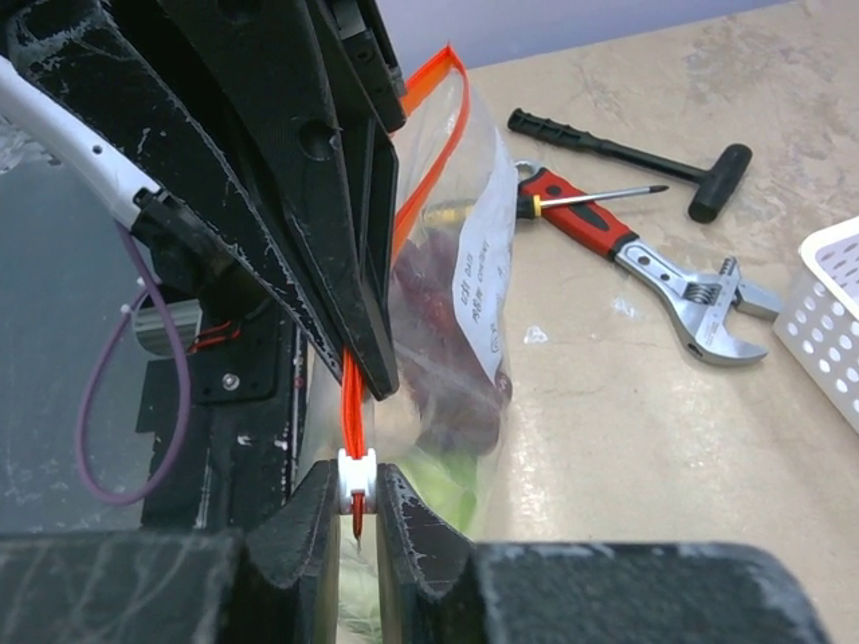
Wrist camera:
how much do we shift the wrist sideways to center the fingers on the white basket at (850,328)
No need to be exact.
right: 275 mm
what's the side-to-side gap from the fingers to the wrench
No need to be exact.
right: 242 mm
Along the direction of approach, how far does the wrench lie ahead of the tips? No need to be exact.
236 mm
How far does the camera sit from the white basket? No need to be exact.
323 mm
